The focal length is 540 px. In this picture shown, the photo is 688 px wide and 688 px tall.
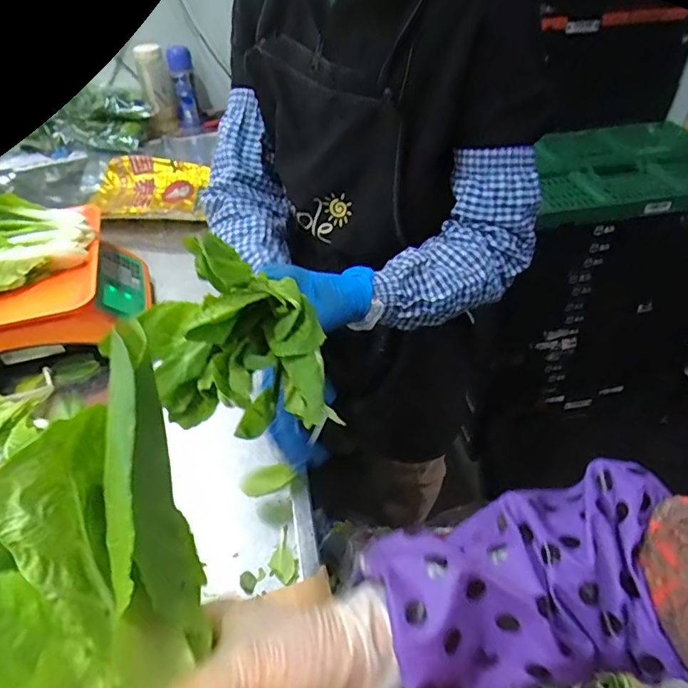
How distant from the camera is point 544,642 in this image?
0.28m

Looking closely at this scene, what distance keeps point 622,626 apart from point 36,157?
1426mm

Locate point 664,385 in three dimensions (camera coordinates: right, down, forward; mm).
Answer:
(857, 112, 1433)

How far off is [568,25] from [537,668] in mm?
1163

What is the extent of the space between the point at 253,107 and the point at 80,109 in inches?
32.47

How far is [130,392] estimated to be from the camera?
0.23 meters

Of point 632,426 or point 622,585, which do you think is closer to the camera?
point 622,585

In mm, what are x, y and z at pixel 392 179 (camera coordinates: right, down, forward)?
(53, -178, 577)

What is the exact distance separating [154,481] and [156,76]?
1.34 m

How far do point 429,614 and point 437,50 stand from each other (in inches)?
19.07

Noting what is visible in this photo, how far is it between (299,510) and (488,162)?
416 mm

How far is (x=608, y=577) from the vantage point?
29.7cm

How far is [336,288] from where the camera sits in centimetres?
52.4

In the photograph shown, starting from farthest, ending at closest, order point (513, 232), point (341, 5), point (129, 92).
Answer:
1. point (129, 92)
2. point (513, 232)
3. point (341, 5)

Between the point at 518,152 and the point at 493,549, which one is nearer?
the point at 493,549

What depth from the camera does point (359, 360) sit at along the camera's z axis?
79.1 cm

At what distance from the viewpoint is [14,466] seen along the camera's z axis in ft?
0.67

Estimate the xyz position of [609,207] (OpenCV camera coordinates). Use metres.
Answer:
(0.529, -0.272, 1.067)

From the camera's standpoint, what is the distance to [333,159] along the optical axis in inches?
23.68

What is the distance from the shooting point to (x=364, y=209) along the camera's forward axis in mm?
614

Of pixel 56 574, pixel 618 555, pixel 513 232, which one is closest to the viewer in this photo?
pixel 56 574

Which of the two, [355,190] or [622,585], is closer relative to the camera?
[622,585]

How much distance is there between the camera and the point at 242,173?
2.111 ft
